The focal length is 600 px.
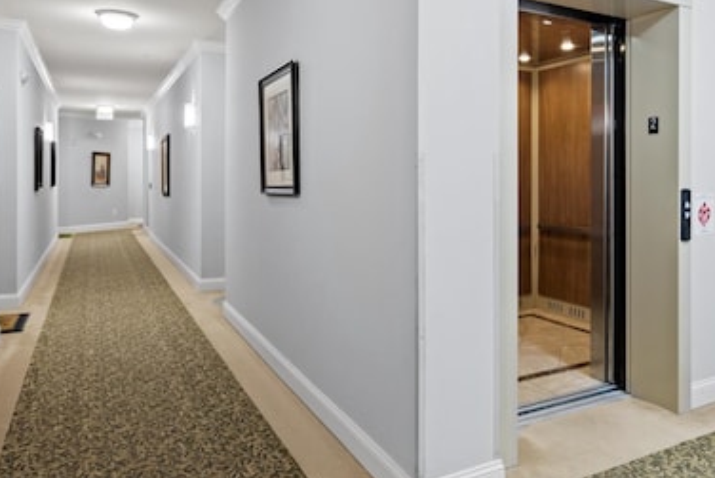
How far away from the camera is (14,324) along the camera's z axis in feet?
18.5

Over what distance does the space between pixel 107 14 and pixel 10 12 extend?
0.95 meters

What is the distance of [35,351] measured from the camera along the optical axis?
15.8 feet

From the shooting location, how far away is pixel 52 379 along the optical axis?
411 centimetres

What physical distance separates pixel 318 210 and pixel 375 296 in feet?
2.62

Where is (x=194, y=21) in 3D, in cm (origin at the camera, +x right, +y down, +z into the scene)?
(-155, -213, 597)

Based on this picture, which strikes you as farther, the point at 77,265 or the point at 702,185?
the point at 77,265

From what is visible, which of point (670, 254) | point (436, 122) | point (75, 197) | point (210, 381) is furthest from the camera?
point (75, 197)

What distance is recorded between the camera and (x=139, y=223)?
15.7 metres

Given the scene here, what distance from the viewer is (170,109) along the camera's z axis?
9.41 metres

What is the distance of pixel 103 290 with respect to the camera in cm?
719

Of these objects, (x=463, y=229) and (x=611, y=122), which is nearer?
(x=463, y=229)

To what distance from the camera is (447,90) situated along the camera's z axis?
2.19 metres

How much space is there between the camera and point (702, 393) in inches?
123

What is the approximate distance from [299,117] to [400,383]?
171cm

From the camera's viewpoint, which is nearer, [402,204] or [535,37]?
[402,204]

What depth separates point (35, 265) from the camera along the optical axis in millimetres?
7997

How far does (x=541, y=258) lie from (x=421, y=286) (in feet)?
12.2

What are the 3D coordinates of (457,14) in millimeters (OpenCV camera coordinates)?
(379, -851, 2178)

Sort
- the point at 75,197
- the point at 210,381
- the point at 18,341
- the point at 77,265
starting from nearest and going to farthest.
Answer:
1. the point at 210,381
2. the point at 18,341
3. the point at 77,265
4. the point at 75,197

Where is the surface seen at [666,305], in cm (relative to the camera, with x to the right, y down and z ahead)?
(167, 36, 307)

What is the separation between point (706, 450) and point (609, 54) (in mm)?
2142

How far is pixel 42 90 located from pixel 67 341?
16.7 feet
